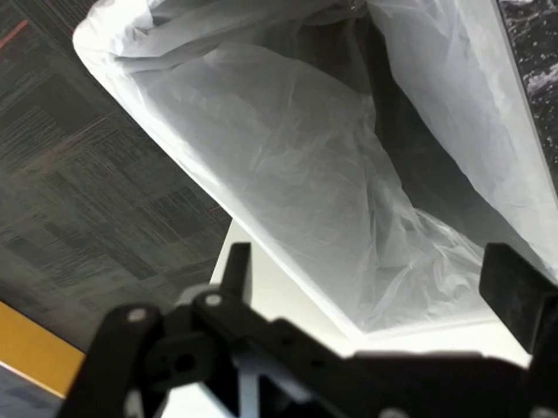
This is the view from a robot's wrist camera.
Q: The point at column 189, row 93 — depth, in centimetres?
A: Estimated at 38.8 cm.
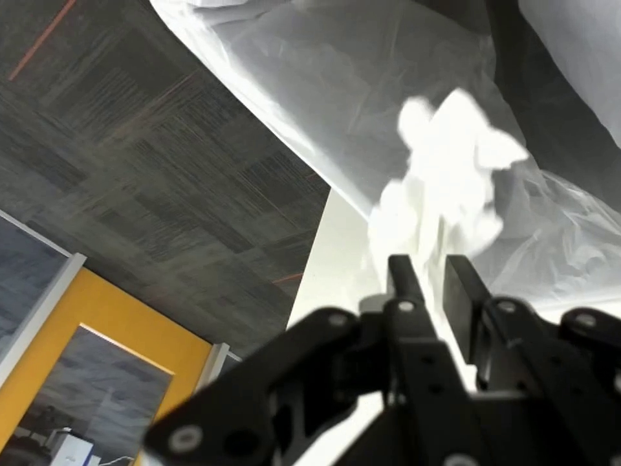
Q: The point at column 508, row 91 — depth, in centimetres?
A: Estimated at 59.7 cm.
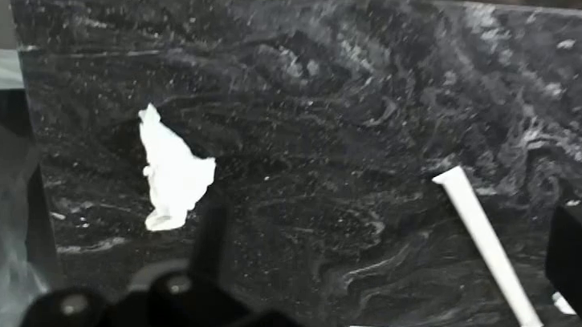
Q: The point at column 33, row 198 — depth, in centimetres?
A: Estimated at 93.0 cm.
